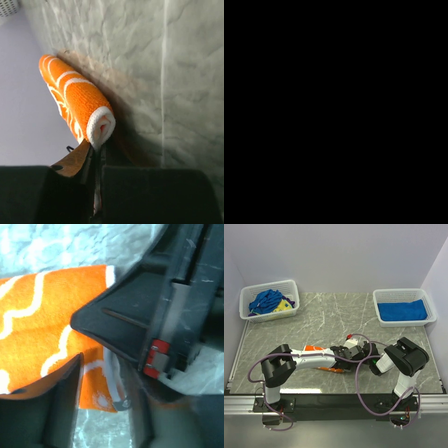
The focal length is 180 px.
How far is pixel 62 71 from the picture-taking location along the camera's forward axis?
167mm

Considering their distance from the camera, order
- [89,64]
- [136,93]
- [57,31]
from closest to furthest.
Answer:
[136,93], [89,64], [57,31]

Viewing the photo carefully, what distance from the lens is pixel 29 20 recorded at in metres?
0.500

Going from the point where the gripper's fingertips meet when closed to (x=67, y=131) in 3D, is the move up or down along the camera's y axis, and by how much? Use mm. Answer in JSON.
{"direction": "down", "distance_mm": 65}

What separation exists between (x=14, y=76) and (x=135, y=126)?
68.5cm

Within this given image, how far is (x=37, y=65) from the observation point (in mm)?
677

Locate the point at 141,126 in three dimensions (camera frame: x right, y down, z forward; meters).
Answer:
(0.015, 0.007, 0.091)

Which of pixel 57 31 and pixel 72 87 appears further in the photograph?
pixel 57 31

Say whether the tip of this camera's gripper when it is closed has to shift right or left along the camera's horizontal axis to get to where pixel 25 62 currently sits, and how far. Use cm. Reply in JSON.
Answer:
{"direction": "left", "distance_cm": 30.9}

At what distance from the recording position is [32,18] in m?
0.383

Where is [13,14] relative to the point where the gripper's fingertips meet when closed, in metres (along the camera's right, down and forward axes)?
(-0.288, -0.313, 0.388)

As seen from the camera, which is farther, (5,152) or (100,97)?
(5,152)

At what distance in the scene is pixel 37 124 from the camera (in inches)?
28.62

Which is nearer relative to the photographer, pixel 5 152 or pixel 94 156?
pixel 94 156

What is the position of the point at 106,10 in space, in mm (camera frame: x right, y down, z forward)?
(-2, -40, 72)

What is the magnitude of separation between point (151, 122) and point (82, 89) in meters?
0.064

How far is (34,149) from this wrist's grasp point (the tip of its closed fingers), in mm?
685

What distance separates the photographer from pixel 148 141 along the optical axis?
93 mm

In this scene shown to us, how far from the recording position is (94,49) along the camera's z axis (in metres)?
0.107

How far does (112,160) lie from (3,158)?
2.536 ft

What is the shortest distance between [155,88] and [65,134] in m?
0.752

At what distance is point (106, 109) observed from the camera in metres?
0.107

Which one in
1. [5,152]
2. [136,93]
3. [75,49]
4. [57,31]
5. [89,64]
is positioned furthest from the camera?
[5,152]

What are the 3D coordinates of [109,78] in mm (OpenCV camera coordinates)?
(-1, -19, 103)

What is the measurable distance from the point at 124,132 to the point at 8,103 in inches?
26.69

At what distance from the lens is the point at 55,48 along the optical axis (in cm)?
25.7

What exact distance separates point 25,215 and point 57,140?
78.2 centimetres
